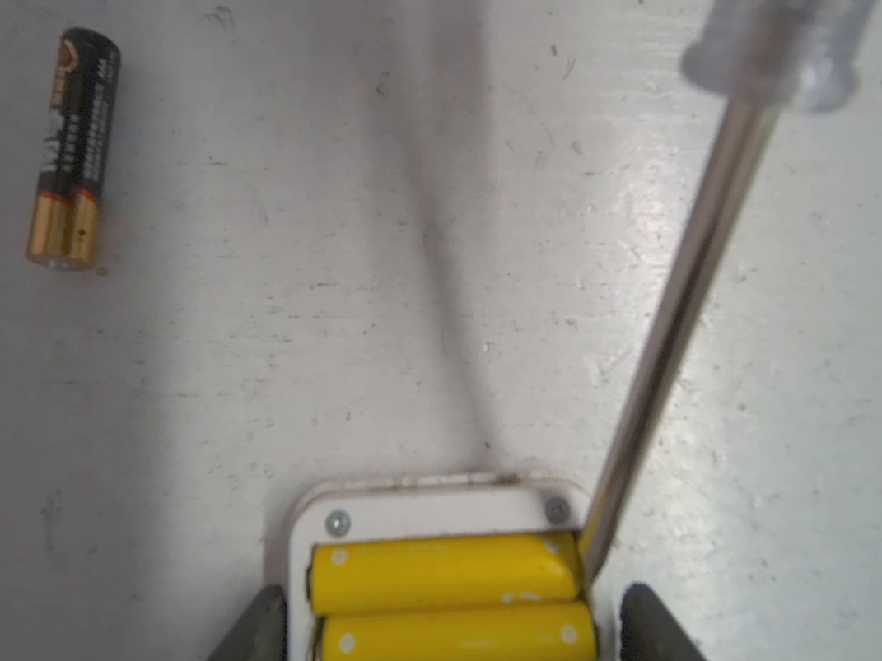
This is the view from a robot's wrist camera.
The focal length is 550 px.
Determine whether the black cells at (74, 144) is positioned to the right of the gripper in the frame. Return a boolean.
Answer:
False
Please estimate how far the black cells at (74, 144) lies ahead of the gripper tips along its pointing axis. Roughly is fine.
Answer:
The forward offset of the black cells at (74, 144) from the gripper's fingertips along the gripper's axis is 4 centimetres.
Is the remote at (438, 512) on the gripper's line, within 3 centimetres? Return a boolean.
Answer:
True
